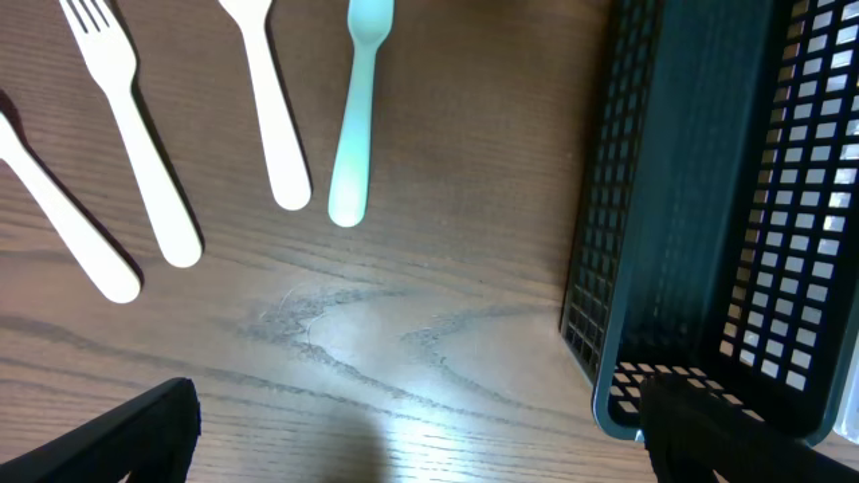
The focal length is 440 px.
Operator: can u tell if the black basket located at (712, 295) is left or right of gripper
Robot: With the gripper as reference, the black basket located at (712, 295) sits to the right.
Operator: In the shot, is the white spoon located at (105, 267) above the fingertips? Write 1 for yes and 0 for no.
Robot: 1.
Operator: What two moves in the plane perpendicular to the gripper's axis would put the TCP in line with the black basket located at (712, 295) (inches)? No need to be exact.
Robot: The in-plane displacement from the gripper axis to the black basket located at (712, 295) amounts to 7in to the right and 4in down.
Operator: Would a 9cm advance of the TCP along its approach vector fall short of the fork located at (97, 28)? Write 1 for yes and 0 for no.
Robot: 1
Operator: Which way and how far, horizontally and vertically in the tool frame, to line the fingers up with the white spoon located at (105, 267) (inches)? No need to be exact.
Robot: The alignment correction needed for the white spoon located at (105, 267) in gripper coordinates is 8in to the left and 2in down.
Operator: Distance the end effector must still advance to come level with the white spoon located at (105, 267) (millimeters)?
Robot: Depth-wise, along the approach, the white spoon located at (105, 267) lies in front of the fingers by 153mm.
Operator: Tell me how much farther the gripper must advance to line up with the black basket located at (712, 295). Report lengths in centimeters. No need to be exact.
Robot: Along where the gripper points, the separation between its tips and the black basket located at (712, 295) is 18cm.
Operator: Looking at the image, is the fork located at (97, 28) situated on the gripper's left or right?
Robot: Relative to my fingers, the fork located at (97, 28) is on my left.
